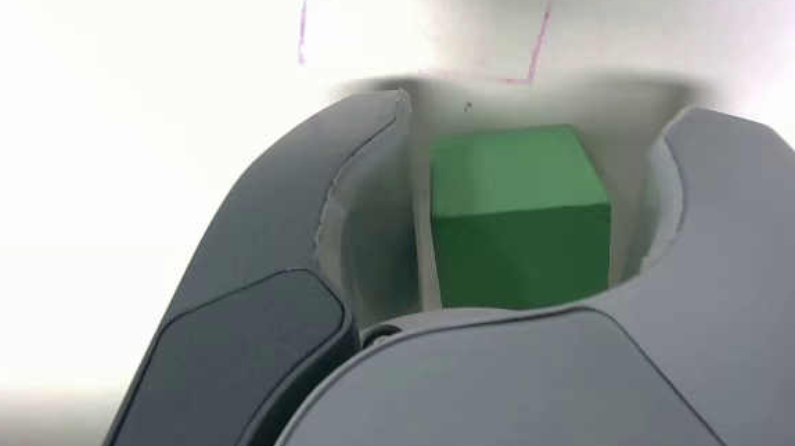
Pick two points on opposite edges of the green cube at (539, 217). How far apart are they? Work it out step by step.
True size ≈ 3.9 cm
Opposite edges: (432, 228), (609, 210)
Size in the image = √((609 - 432)² + (228 - 210)²) = 178 px
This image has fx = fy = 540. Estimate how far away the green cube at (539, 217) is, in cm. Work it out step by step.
Distance from the camera = focal length · true size / size in the image = 540 · 3.9 / 178 = 11.8 cm
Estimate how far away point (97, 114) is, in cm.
15.8
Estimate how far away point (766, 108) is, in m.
0.144
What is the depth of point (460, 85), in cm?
14.7
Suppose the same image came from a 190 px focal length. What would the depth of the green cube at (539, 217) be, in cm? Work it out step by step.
Distance from the camera = focal length · true size / size in the image = 190 · 3.9 / 178 = 4.2 cm
